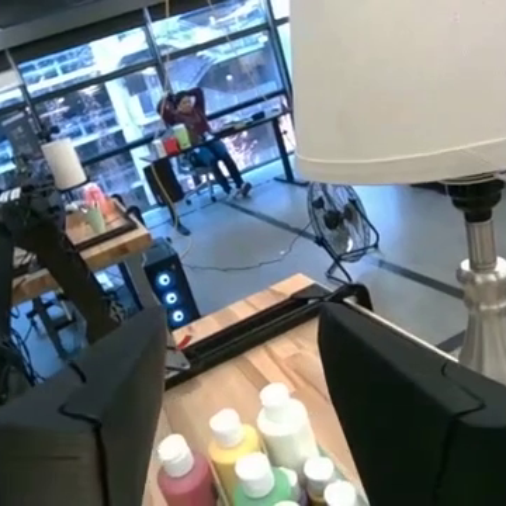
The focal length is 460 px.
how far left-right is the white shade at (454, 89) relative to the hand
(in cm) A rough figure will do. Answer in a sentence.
The arm's lateral step to align the jaws with the white shade at (454, 89) is 11 cm right.
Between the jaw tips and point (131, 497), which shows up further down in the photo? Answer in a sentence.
In the photo, point (131, 497) appears further down.
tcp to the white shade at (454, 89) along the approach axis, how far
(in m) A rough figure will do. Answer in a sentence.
For the fingertips to be even with the white shade at (454, 89), the arm must advance 0.14 m.
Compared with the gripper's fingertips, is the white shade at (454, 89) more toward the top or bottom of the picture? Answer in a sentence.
The white shade at (454, 89) is nearer the top of the picture than the gripper's fingertips.
